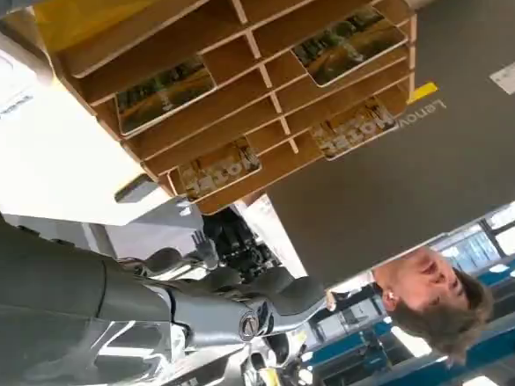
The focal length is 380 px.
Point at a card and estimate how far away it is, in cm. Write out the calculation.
Pixel: (357, 39)
Endpoints: (306, 69), (389, 21)
Size in pixels = √((389 − 306)² + (69 − 21)²) = 96 px
True size ≈ 5.3 cm
Distance = focal length × true size / size in pixels = 380 × 5.3 / 96 = 21.0 cm
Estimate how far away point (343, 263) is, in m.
0.36
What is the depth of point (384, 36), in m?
0.21
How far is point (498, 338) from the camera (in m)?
3.35
